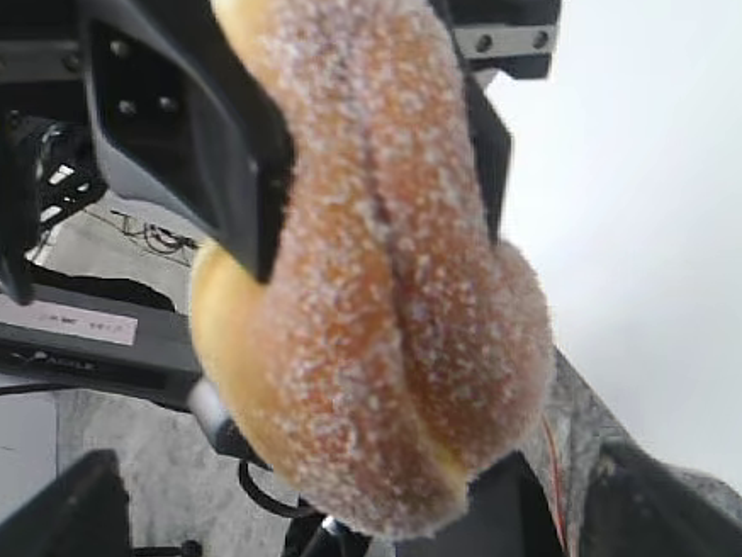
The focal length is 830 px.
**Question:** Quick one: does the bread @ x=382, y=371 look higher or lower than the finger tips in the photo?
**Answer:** higher

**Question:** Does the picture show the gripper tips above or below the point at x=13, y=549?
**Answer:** above

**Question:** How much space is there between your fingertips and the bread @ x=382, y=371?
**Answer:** about 27 mm

